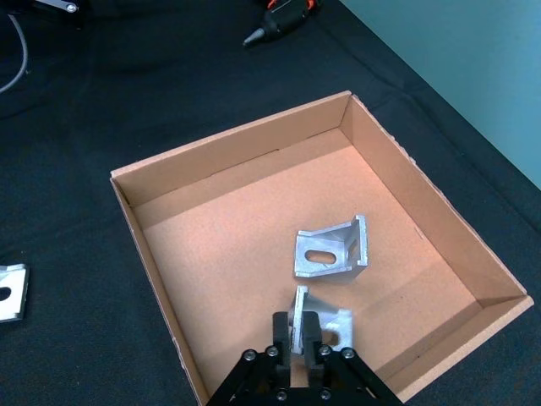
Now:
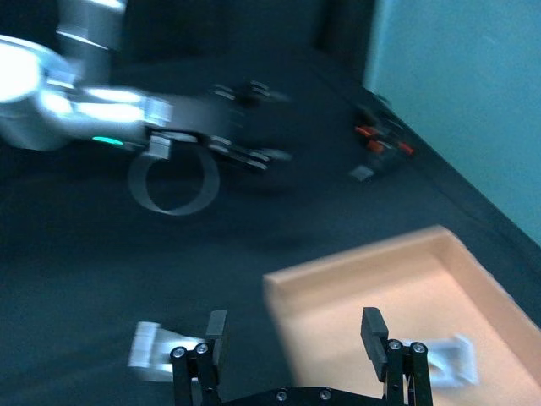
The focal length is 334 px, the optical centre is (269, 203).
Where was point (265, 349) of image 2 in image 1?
[115, 264]
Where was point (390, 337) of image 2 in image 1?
[276, 227]
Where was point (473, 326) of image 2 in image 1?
[376, 201]
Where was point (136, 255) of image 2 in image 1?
out of view
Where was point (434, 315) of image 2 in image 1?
[332, 195]
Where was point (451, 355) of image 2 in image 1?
[345, 237]
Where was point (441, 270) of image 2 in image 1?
[342, 142]
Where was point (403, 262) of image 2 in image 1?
[297, 138]
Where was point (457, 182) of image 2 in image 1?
[369, 41]
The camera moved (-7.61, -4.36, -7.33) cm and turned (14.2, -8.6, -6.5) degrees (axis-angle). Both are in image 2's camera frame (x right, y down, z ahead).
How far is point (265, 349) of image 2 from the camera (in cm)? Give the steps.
Match in image 1: (115, 264)
Lens distortion: small
With the camera's turn undone = (115, 264) rotated by (-14.2, 8.6, 6.5) degrees = (153, 333)
Shift in x = 153 - 265 = -112 px
Pixels from centre = 153 - 269 = -116 px
Depth = (focal length * move right - pixels from centre * move ahead) / shift = (334 * (-7.61) - (-116) * (-7.33)) / (-112) = (-2541.74 - 850.28) / (-112) = -3392.02 / (-112) = 30.3 cm
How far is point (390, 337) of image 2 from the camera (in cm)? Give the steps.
Match in image 1: (276, 227)
Lens distortion: small
With the camera's turn undone = (276, 227) rotated by (-14.2, 8.6, 6.5) degrees = (321, 318)
Shift in x = 321 - 390 = -69 px
Pixels from centre = 321 - 269 = 52 px
Depth = (focal length * move right - pixels from centre * move ahead) / shift = (334 * (-7.61) - 52 * (-7.33)) / (-69) = (-2541.74 - (-381.16)) / (-69) = -2160.58 / (-69) = 31.3 cm
